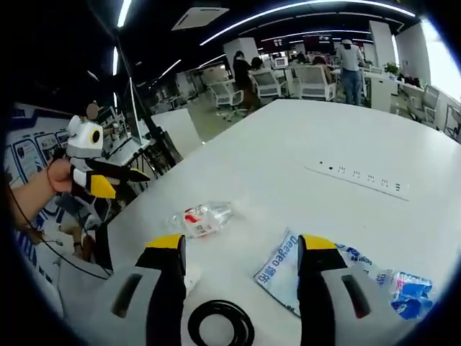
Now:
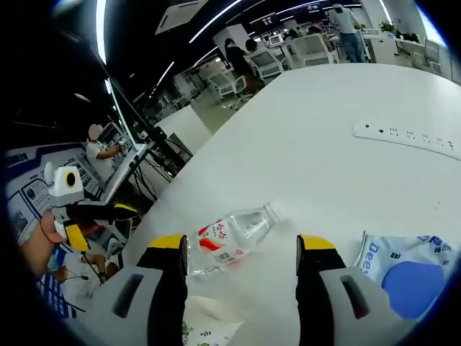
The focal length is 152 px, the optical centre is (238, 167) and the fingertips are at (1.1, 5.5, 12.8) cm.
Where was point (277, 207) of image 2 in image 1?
[239, 206]
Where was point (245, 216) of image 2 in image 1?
[217, 205]
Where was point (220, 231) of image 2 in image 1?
[199, 211]
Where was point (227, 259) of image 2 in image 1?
[201, 230]
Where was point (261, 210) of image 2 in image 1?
[227, 204]
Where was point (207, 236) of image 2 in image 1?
[191, 213]
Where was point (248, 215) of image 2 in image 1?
[219, 206]
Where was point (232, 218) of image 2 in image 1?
[208, 206]
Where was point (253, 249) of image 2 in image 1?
[219, 228]
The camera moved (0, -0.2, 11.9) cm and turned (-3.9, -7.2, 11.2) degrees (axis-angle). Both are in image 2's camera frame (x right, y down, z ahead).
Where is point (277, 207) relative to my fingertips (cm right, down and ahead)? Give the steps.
Same point in image 1: (239, 206)
Lens distortion: too large to triangulate
Depth by eye ≈ 21.6 cm
Right of the camera ≈ 5.8 cm
Down from the camera ≈ 5.9 cm
Offset = (right, down, depth) - fingertips = (5.8, 5.9, 21.6) - (1.1, 5.5, 12.8) = (4.7, 0.4, 8.8) cm
Between the fingers? no
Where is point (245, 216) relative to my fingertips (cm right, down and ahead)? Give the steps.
Same point in image 1: (217, 205)
Lens distortion: small
Without the rotation = (217, 205) rotated by (3.9, 7.2, -11.2) degrees = (243, 195)
Shift in y = 195 - 216 = -21 px
Pixels from centre = 195 - 167 = 28 px
Depth = (focal length × move down - pixels from centre × move ahead) / shift = (152 × (-0.2) - 28 × 11.9) / (-21) = (-30.4 - 333.2) / (-21) = -363.6 / (-21) = 17.3 cm
Right of the camera ≈ 0.9 cm
Down from the camera ≈ 5.7 cm
Offset = (right, down, depth) - fingertips = (0.9, 5.7, 17.3) - (1.1, 5.5, 12.8) = (-0.2, 0.2, 4.5) cm
Between the fingers? no
